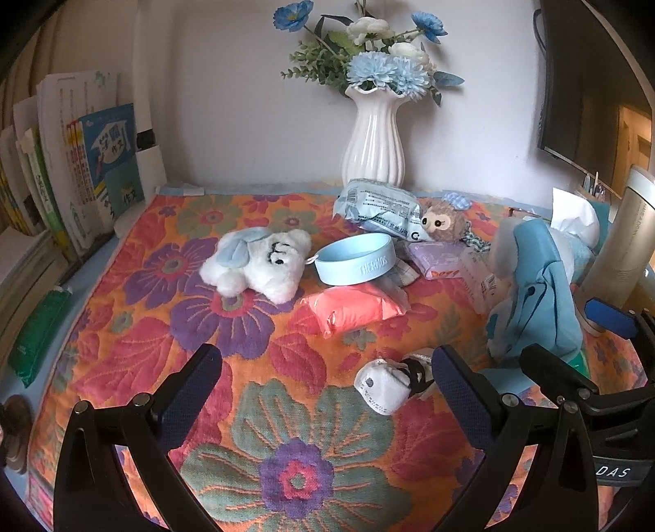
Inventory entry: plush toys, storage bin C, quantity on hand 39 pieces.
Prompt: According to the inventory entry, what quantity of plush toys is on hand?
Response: 39 pieces

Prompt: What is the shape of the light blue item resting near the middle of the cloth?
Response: Round, like a shallow bowl

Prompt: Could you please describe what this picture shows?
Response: The picture shows a table covered with a colourful floral cloth, holding a white plush toy, several packets, a light blue bowl-like item and a vase of blue and white flowers, with books to the left and black robotic grippers in the foreground.

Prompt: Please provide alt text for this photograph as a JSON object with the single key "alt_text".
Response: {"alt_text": "Assorted small items on an orange floral cloth, with a vase of flowers behind and black gripper jaws in front"}

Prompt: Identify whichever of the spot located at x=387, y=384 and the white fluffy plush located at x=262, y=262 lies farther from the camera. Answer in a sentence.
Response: Between the spot located at x=387, y=384 and the white fluffy plush located at x=262, y=262, the greater distance from the camera belongs to the white fluffy plush.

